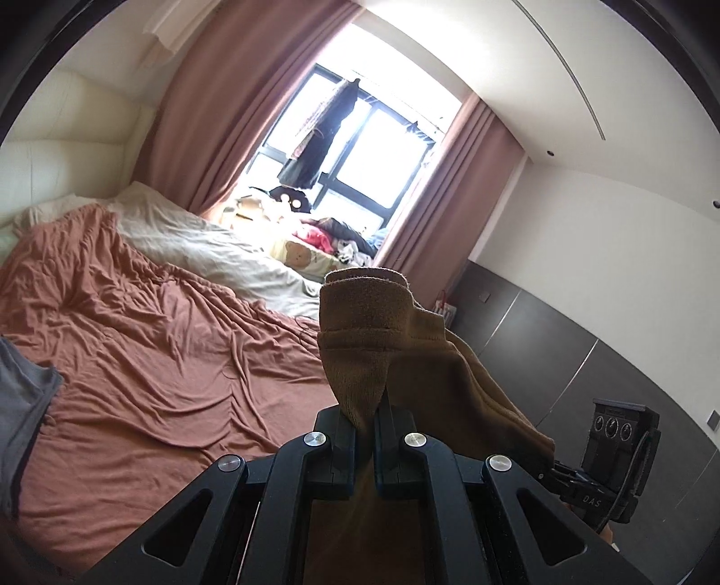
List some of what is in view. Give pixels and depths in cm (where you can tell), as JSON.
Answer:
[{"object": "window", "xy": [360, 135]}, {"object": "bed", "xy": [149, 342], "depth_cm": 58.2}]

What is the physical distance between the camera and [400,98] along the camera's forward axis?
1.89m

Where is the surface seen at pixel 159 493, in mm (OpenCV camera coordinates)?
(-339, 304, 295)

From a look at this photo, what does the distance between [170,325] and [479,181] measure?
2.20 meters

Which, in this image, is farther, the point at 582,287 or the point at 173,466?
the point at 582,287

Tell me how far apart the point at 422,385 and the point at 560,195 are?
2.34 meters

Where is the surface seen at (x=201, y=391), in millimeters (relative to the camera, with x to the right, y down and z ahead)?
(-391, 192, 576)

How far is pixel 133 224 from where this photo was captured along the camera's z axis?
32.48 inches

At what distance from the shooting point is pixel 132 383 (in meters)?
0.45

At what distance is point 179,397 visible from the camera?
515mm

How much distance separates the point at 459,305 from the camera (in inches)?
85.72

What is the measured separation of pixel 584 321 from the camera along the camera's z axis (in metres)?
1.30

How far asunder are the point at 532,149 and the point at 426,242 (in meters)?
1.31

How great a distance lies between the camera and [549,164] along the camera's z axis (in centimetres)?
170.7

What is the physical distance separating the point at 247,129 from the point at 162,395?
4.632 feet

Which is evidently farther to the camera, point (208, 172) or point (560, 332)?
point (560, 332)

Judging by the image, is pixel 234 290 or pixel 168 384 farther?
pixel 234 290

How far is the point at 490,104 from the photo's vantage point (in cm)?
147.0
